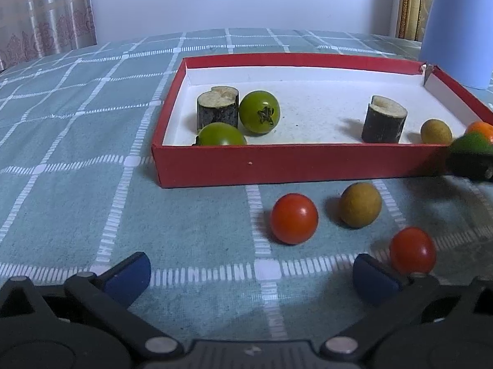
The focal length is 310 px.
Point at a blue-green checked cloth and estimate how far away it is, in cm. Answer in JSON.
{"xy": [54, 169], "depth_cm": 21.8}
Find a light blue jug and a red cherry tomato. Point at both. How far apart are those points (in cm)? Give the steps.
Light blue jug: at (462, 21), depth ≈ 36.5 cm
Red cherry tomato: at (294, 217), depth ≈ 15.5 cm
Difference across the image ≈ 42.9 cm
Depth difference = 36.5 - 15.5 = 21.0 cm
Total distance = sqrt(difference across the image^2 + depth difference^2) = sqrt(42.9^2 + 21.0^2) = 47.8 cm
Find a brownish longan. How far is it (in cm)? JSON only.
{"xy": [436, 132], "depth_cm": 22.5}
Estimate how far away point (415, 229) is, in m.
0.15
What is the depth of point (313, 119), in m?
0.28
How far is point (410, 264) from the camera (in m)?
0.14
